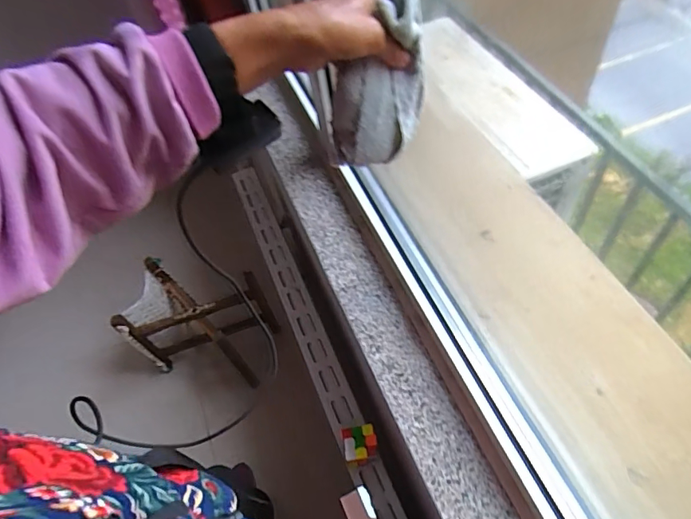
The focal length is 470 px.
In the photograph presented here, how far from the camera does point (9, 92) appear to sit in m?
0.310

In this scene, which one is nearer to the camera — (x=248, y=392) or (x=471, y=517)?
(x=471, y=517)

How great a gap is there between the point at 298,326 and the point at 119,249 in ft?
2.698

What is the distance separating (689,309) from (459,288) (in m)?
0.825

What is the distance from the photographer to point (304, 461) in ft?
4.496

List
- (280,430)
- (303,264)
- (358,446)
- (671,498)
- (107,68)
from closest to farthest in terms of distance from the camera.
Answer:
(107,68)
(671,498)
(358,446)
(303,264)
(280,430)

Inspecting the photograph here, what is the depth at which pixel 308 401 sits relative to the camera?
1.418 m

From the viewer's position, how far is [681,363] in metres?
0.672

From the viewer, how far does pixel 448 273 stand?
0.789 m

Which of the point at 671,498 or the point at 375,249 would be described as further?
the point at 375,249

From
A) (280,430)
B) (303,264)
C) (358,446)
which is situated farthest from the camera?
(280,430)

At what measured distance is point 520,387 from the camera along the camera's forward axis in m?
0.640

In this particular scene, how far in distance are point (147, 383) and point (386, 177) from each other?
42.86 inches

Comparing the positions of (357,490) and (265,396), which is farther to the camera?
(265,396)

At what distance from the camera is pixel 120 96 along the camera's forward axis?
334 millimetres

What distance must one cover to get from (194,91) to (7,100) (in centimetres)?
10.9

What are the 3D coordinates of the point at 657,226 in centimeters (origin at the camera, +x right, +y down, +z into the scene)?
(82.7, -8.8, 116.9)

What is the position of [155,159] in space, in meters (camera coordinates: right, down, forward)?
(-0.143, -0.076, 0.375)

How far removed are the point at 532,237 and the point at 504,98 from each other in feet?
2.250

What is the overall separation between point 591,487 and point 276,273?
2.464 feet

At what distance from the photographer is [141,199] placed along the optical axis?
38.5cm

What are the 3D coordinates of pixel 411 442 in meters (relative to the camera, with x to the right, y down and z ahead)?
(0.091, 0.249, 0.622)

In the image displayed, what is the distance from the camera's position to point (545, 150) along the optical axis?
1219mm
